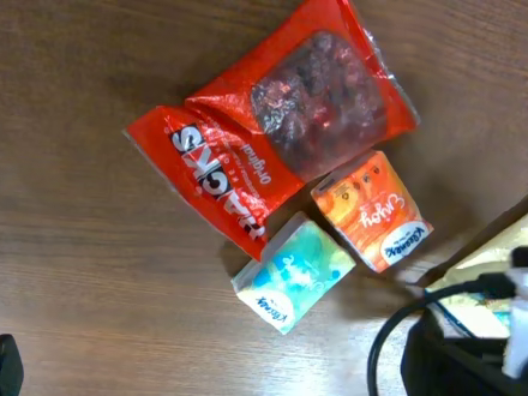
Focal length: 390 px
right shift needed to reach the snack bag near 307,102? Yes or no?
Yes.

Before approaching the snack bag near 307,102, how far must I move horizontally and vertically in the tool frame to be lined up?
Right 5.6 cm, then up 3.1 cm.

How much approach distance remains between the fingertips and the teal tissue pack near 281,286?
15.1 cm.

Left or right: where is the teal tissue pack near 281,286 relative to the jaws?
Right.

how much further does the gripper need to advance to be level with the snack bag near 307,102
16.8 cm.

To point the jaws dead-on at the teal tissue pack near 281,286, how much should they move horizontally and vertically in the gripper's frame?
Right 4.7 cm, then down 9.0 cm.

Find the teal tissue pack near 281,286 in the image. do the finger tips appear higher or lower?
Lower.

